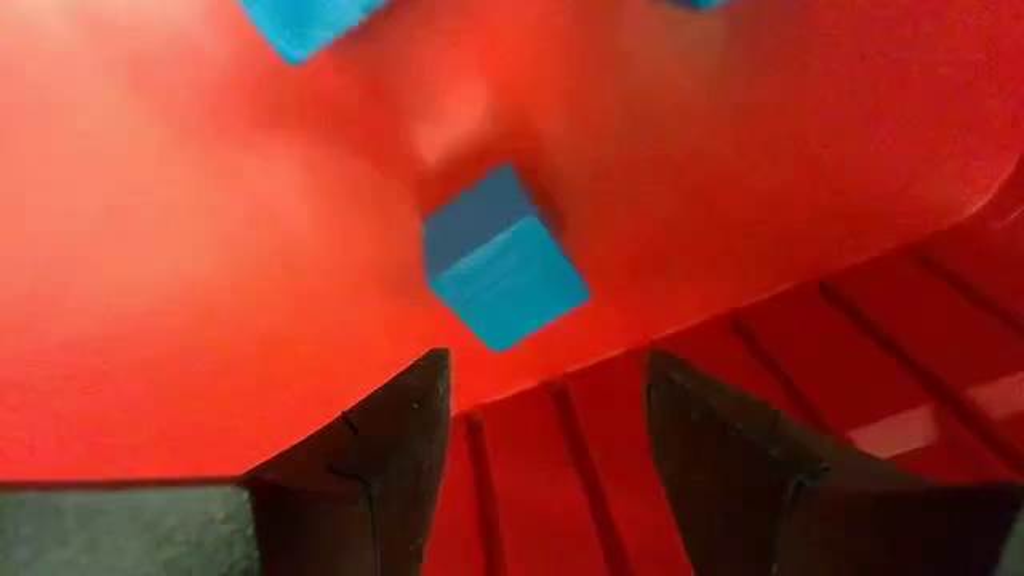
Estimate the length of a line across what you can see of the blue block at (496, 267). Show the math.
Real span ~ 4.4 cm
Edge pixels: (454, 200), (536, 330)
Span in the image = sqrt((536 - 454)**2 + (330 - 200)**2) = 154 px
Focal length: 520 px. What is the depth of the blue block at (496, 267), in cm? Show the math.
Depth = focal length * real span / span in the image = 520 * 4.4 / 154 = 14.9 cm
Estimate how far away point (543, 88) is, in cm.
13.7
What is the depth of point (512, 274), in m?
0.138
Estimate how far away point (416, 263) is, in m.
0.160
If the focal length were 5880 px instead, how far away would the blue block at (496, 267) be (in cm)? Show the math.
Depth = focal length * real span / span in the image = 5880 * 4.4 / 154 = 168.0 cm
